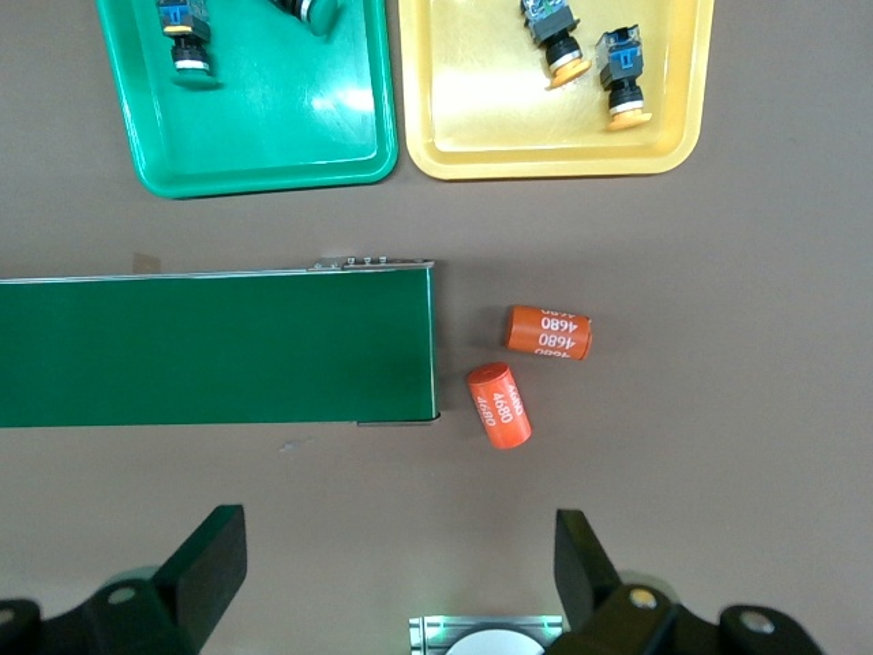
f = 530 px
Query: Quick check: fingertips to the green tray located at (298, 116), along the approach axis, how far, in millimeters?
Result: Measured along the approach axis, the fingertips are short of the green tray located at (298, 116) by 369 mm.
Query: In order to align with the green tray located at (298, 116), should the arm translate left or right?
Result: The lateral correction needed for the green tray located at (298, 116) is to the left.
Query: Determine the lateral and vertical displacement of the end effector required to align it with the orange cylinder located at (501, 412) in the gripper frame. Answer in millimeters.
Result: The in-plane displacement from the gripper axis to the orange cylinder located at (501, 412) amounts to 75 mm to the right and 65 mm down.
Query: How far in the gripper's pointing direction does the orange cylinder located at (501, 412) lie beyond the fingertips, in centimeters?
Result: In the pointing direction, the distance still to close between the jaws and the orange cylinder located at (501, 412) is 35.9 cm.
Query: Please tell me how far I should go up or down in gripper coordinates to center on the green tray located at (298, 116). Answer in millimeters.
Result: In gripper coordinates, the vertical correction needed to align with the green tray located at (298, 116) is 223 mm up.
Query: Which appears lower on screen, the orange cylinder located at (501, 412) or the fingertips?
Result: In the frame, the fingertips appear lower than the orange cylinder located at (501, 412).
